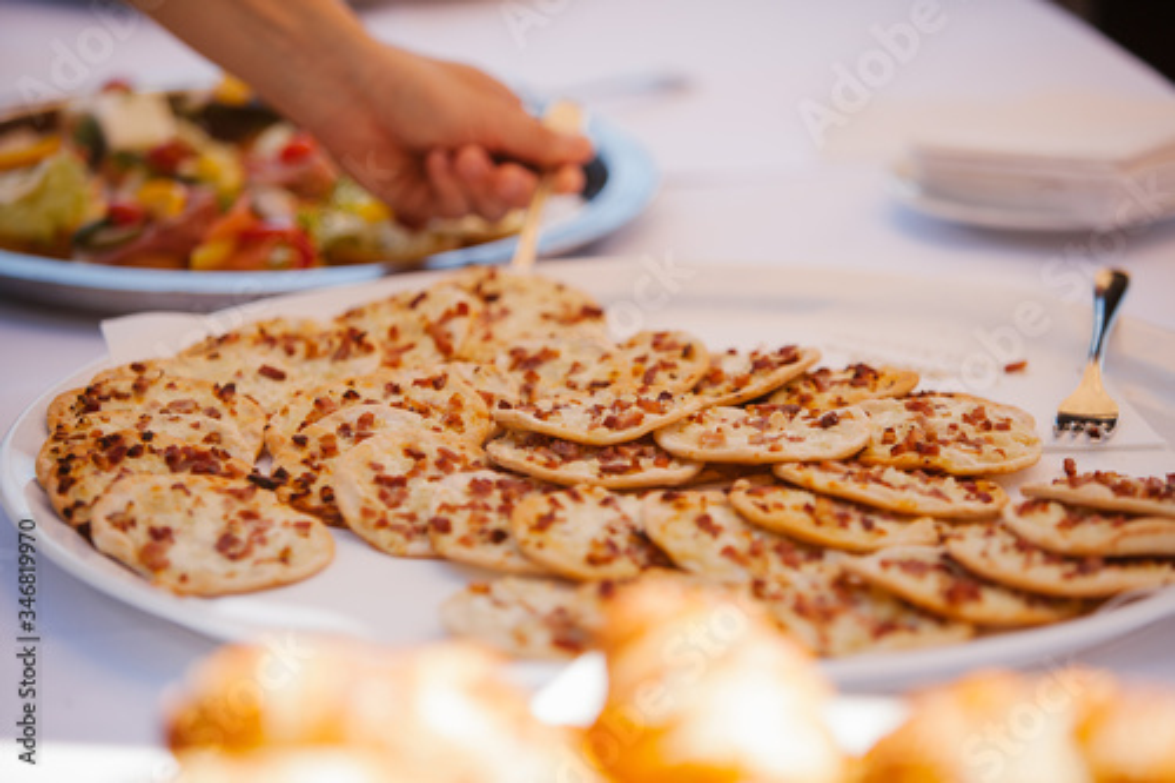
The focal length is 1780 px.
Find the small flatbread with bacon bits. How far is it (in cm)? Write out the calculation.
Pixel: (207, 534)
Edges: (92, 518), (332, 553)
Size in the image = √((332 − 92)² + (553 − 518)²) = 243 px
Actual size ≈ 9.3 cm
Distance = focal length × actual size ÷ size in the image = 1780 × 9.3 ÷ 243 = 68.1 cm
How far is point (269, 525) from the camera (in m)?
0.694
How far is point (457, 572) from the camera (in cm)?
67.7
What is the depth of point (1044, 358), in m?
0.856
